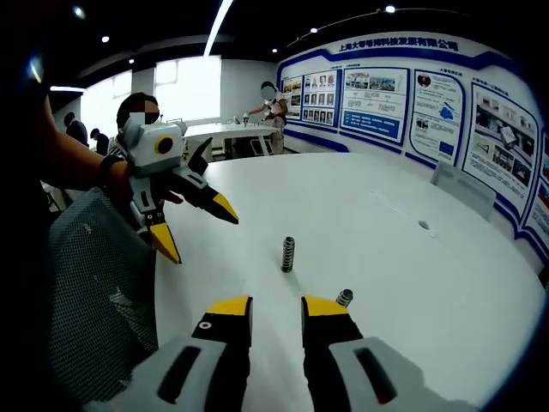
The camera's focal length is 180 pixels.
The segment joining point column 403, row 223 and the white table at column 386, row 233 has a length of 0.088 metres.
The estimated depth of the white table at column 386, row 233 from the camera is 0.345 metres.
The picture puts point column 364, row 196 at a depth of 0.500 metres.
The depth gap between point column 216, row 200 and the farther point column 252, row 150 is 2.193 metres.
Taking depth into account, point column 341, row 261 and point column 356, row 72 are 2.961 metres apart.
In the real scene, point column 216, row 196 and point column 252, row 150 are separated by 2.358 metres, point to point.
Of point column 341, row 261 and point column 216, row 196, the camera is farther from point column 341, row 261.
